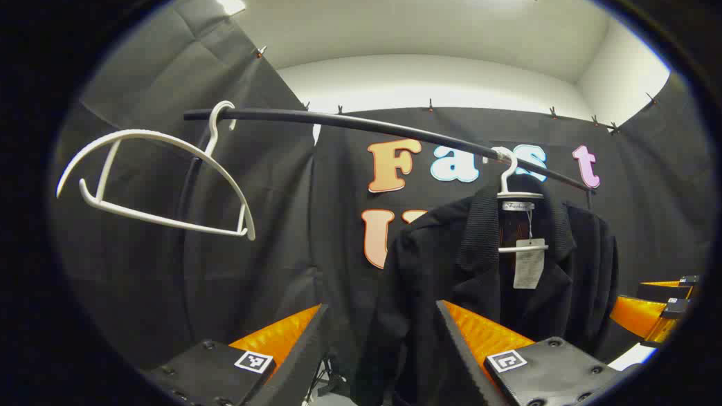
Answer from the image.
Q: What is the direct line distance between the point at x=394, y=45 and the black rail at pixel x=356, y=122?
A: approx. 2459 mm
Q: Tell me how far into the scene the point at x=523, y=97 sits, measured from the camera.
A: approx. 1444 mm
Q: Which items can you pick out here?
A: I can see a dark jacket on a hanger, an empty white hanger, a dark rail, colourful letters on a dark backdrop, and black and orange gripper parts.
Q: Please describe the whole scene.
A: A dark jacket with a tag hangs from a rail, and an empty white hanger hangs farther along it. Behind them, dark sheeting covers the walls and carries colourful cut-out letters. Black and orange gripper parts with square printed markers show along the bottom.
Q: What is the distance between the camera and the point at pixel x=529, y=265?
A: approx. 243 mm
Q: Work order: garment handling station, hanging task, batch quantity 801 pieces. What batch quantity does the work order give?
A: The work order gives a batch quantity of 801 pieces.
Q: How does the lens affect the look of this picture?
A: It is a wide fisheye view, with curved distortion and dark, rounded corners.
